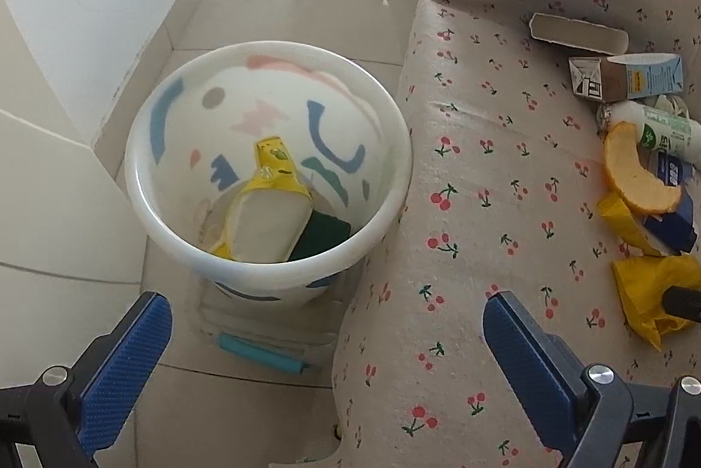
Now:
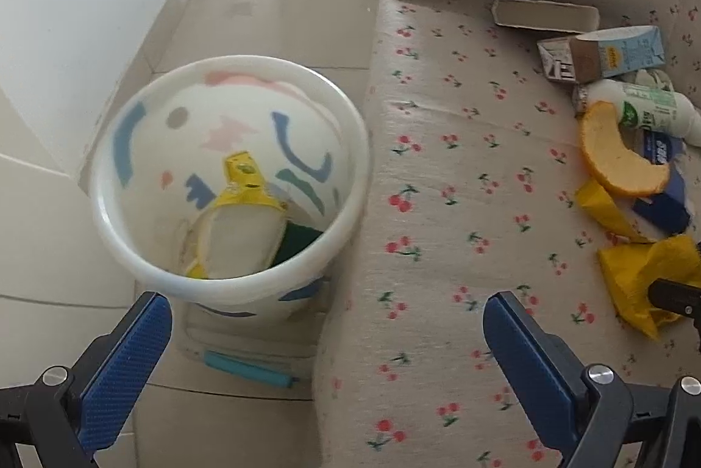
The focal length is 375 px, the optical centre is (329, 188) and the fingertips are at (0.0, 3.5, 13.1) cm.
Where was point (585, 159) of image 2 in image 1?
[605, 175]
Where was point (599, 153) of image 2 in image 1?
[618, 170]
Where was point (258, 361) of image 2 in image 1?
[271, 346]
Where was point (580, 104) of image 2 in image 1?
[603, 122]
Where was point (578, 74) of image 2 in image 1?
[605, 94]
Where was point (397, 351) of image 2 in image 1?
[434, 341]
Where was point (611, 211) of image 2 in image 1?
[628, 223]
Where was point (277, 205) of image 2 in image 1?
[306, 193]
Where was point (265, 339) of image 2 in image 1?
[279, 325]
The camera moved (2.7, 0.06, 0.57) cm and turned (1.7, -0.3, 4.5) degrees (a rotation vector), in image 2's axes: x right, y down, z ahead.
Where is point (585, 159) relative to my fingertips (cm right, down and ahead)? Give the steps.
Same point in image 1: (605, 175)
Lens distortion: too large to triangulate
Depth: about 21.5 cm
Right of the camera: about 17.7 cm
Down from the camera: about -2.0 cm
From the fingertips = (right, down, depth) - fingertips = (17.7, -2.0, 21.5) - (0.0, 3.5, 13.1) = (17.7, -5.5, 8.4) cm
Would the fingertips close on that exact spot? no
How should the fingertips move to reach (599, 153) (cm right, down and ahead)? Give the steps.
Same point in image 1: (618, 170)
Lens distortion: too large to triangulate
Depth: about 20.8 cm
Right of the camera: about 18.5 cm
Down from the camera: about -2.4 cm
From the fingertips = (right, down, depth) - fingertips = (18.5, -2.4, 20.8) - (0.0, 3.5, 13.1) = (18.5, -5.9, 7.7) cm
Would the fingertips close on that exact spot? no
